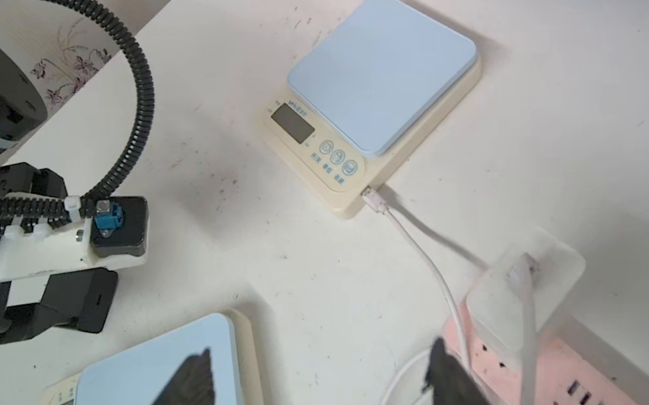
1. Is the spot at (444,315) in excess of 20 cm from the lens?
Yes
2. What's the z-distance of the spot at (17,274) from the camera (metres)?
0.264 m
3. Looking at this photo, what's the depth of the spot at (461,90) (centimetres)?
35.4 cm
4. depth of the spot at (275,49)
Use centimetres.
46.0 cm
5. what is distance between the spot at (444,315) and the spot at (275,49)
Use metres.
0.302 m
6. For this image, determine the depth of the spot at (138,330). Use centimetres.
37.5 cm
